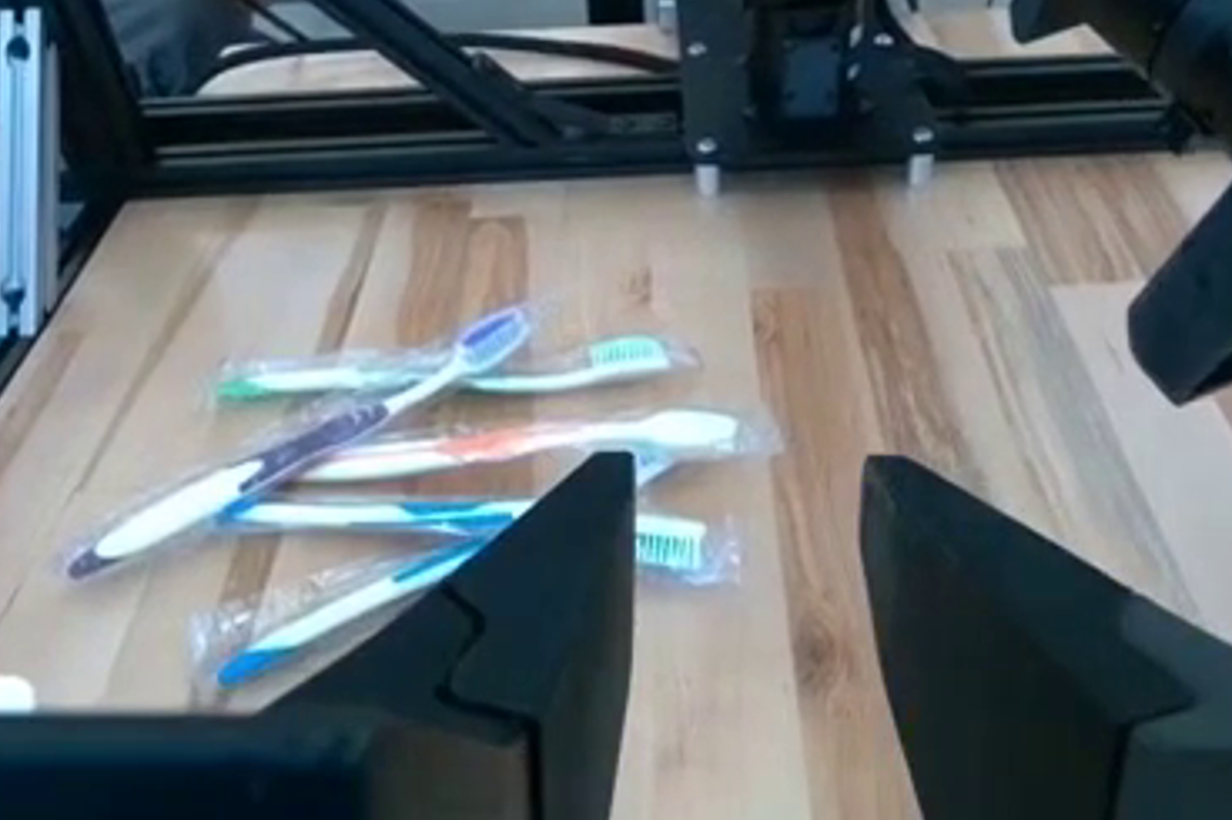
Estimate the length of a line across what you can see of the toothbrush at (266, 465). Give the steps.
Actual size: about 18.8 cm
Edges: (69, 575), (532, 319)
Size in pixels = sqrt((532 - 69)^2 + (575 - 319)^2) = 529 px
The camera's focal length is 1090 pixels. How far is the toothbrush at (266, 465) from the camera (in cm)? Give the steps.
Distance = focal length * actual size / size in pixels = 1090 * 18.8 / 529 = 38.7 cm
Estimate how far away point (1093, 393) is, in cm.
42.6
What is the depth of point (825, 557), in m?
0.37
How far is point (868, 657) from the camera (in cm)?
34.2
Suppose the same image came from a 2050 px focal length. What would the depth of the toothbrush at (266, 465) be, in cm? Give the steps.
Distance = focal length * actual size / size in pixels = 2050 * 18.8 / 529 = 72.9 cm
